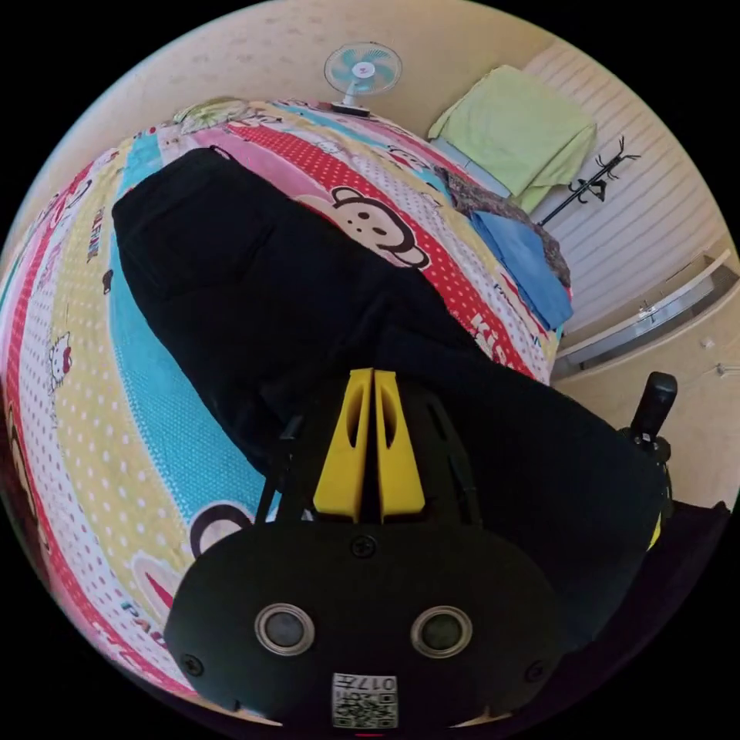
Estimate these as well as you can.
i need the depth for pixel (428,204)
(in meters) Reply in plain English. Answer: Pixel (428,204) lies at roughly 0.383 m from the camera.
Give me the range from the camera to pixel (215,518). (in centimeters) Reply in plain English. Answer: The camera is separated from pixel (215,518) by 11.4 cm.
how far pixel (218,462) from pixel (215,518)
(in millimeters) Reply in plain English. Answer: distance from pixel (218,462) to pixel (215,518) is roughly 43 mm
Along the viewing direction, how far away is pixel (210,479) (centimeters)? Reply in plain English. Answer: Pixel (210,479) is at a depth of 12.4 cm.
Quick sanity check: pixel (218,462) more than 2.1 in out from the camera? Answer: Yep
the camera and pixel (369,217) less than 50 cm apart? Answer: Yep
